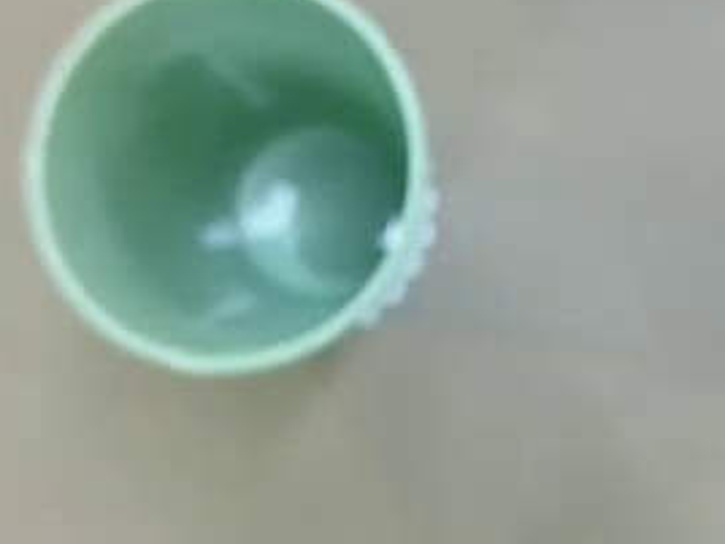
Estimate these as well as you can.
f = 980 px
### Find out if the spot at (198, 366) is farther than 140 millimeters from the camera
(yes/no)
Yes

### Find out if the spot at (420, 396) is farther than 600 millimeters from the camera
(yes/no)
No

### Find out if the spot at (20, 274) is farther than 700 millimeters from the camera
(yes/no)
No

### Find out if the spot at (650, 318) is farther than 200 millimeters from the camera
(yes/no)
Yes

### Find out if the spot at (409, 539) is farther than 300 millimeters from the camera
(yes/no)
Yes

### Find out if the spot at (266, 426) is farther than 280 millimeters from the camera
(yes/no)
Yes

